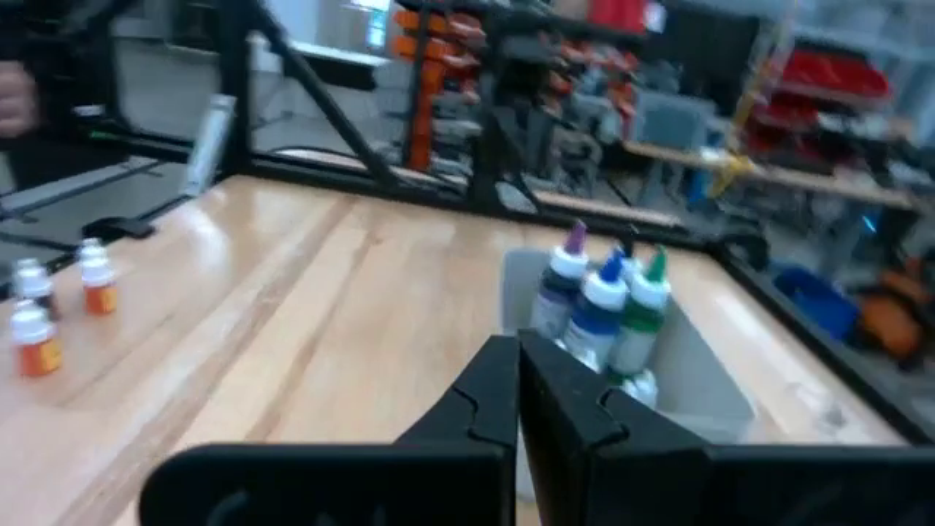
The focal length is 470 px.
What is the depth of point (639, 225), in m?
0.755
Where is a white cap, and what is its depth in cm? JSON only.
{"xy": [34, 329], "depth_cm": 28.2}
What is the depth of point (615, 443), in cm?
5.8
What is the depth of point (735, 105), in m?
3.547
